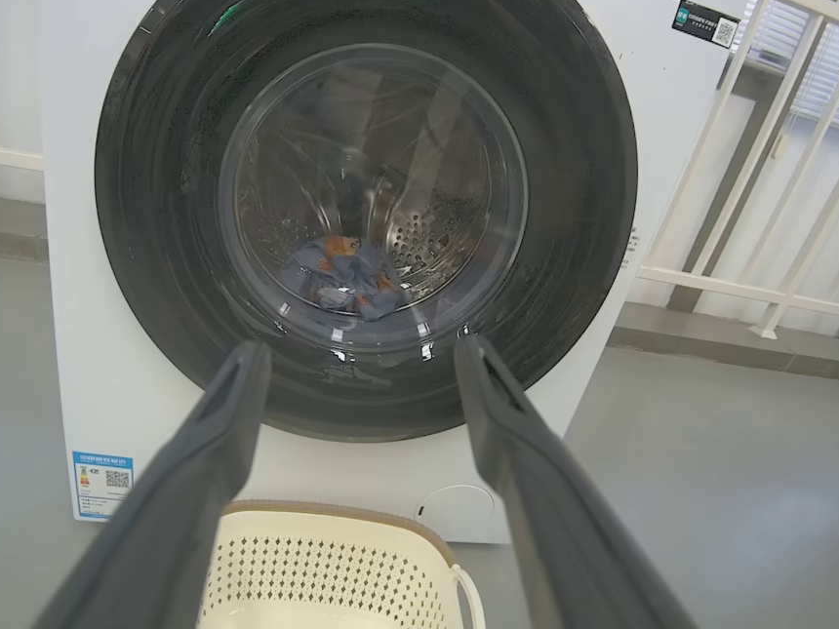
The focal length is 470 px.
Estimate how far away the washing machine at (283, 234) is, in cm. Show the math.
Actual size ≈ 56.5 cm
Endpoints: (49, 234), (651, 234)
Size in pixels = 651 - 49 = 602 px
Distance = focal length × actual size / size in pixels = 470 × 56.5 / 602 = 44.1 cm
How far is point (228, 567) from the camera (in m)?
0.481
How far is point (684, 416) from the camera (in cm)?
106.6
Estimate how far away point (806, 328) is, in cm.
130.3
